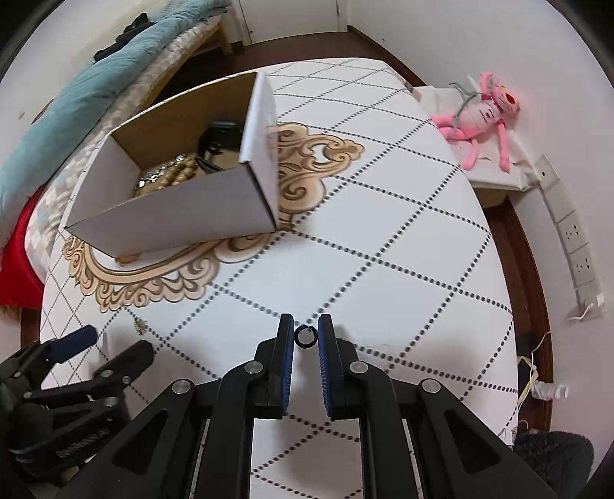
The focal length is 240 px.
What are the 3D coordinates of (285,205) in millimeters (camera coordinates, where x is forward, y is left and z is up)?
(177, 15, 42)

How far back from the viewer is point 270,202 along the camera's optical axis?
143 mm

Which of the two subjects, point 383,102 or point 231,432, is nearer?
point 231,432

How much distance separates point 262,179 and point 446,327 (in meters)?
0.147

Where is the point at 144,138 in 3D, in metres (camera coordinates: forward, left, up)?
(0.182, 0.169, 0.129)

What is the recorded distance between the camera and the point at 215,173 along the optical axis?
0.105 meters

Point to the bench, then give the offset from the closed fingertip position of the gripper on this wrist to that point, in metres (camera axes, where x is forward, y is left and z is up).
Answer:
(384,238), offset (0.029, -0.054, 0.052)

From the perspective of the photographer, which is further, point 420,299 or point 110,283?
point 110,283

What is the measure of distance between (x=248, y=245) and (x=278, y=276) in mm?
34

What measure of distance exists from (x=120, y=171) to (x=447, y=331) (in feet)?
1.091

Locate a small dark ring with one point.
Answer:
(305, 336)

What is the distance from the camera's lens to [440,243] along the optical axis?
0.151 m

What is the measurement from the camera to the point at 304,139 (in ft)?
0.660

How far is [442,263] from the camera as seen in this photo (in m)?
0.146

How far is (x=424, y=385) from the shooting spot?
6.1 cm

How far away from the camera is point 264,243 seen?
0.167 m

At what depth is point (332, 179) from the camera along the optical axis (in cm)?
18.1

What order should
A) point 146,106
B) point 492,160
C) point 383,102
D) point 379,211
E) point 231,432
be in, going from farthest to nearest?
1. point 146,106
2. point 492,160
3. point 383,102
4. point 379,211
5. point 231,432

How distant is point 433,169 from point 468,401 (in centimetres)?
18.7
